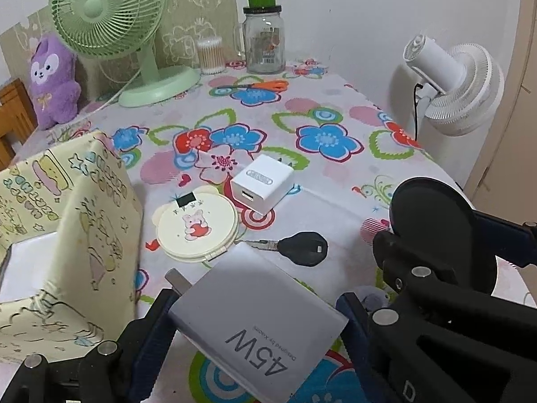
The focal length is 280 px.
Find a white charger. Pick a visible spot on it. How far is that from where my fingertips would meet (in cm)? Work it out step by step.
Where the fingertips would meet: at (255, 293), depth ~ 13.1 cm
White charger: at (262, 184), depth ~ 23.4 cm
Ahead = object depth - fingertip depth = 23.4 - 13.1 = 10.3 cm
Right of the fingertips ~ 0.5 cm
Down from the fingertips ~ -6.6 cm
Distance = sqrt(ahead**2 + right**2 + down**2) = sqrt(10.3**2 + 0.5**2 + (-6.6)**2) = 12.2 cm
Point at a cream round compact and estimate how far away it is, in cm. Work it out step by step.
Location: (197, 226)
Edges: (160, 245), (235, 208)
Span in pixels = sqrt((235 - 160)**2 + (245 - 208)**2) = 84 px
Real span ~ 7.3 cm
Depth = focal length * real span / span in pixels = 280 * 7.3 / 84 = 24.3 cm
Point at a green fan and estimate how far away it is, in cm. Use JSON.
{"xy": [115, 21], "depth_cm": 29.0}
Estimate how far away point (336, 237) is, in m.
0.222
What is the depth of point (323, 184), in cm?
26.5
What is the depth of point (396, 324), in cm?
5.9
